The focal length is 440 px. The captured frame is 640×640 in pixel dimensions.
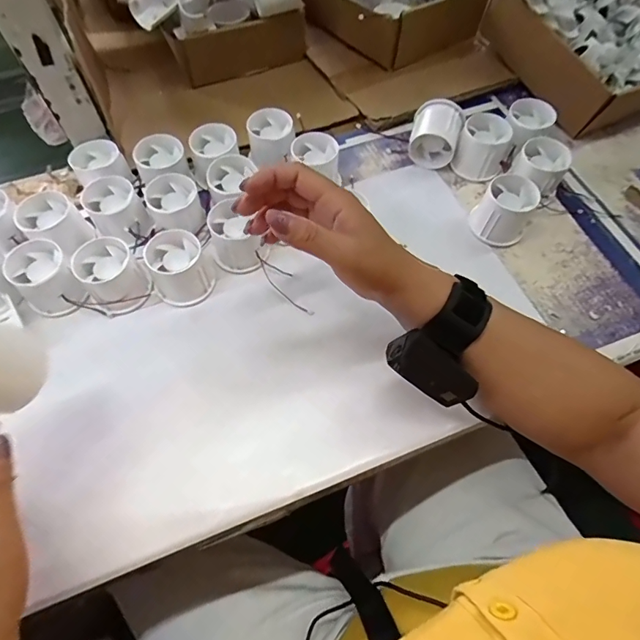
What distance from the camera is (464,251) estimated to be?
18.50 inches

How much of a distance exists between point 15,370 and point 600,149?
63.9 centimetres

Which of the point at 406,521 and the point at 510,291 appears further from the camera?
the point at 406,521

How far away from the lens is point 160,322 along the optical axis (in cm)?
42.0

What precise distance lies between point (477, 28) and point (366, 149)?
0.258 meters

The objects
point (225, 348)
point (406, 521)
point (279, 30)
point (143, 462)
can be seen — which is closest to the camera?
point (143, 462)

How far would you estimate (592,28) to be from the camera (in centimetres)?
53.4

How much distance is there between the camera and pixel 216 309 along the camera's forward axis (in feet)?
1.407

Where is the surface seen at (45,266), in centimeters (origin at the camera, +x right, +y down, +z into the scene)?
(-25.2, -4.9, 40.3)

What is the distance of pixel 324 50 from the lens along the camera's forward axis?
63.7cm

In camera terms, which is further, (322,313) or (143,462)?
(322,313)

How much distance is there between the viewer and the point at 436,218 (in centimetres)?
47.8

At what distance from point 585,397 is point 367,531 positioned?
0.470m

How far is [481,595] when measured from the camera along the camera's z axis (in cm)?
24.4

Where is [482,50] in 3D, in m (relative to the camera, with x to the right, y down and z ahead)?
(0.228, -0.378, 0.618)

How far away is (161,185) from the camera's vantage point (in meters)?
0.445

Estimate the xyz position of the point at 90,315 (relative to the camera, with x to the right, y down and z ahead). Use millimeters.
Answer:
(-218, -5, 418)

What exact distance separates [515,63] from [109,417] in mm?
660

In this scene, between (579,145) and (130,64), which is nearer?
(579,145)

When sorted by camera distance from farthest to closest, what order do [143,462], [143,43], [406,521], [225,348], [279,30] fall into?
[143,43], [279,30], [406,521], [225,348], [143,462]

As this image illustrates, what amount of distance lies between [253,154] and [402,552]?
0.479 meters

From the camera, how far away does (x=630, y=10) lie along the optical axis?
1.819ft

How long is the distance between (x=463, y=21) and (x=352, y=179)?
12.52 inches
